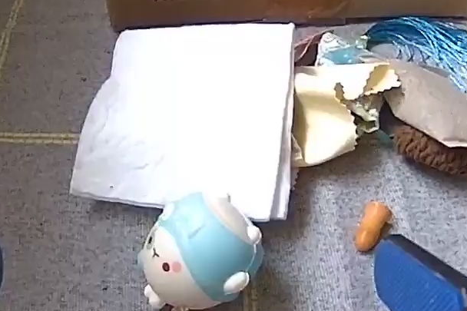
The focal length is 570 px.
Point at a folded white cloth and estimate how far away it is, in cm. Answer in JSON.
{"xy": [197, 118], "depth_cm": 28.0}
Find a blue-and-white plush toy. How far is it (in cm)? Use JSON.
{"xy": [200, 260], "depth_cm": 21.3}
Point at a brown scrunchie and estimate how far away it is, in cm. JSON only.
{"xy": [435, 154], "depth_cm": 26.6}
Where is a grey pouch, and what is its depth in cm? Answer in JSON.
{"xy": [450, 110], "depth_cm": 26.9}
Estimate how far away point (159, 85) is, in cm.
29.5
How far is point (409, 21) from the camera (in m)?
0.366
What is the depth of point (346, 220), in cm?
27.0
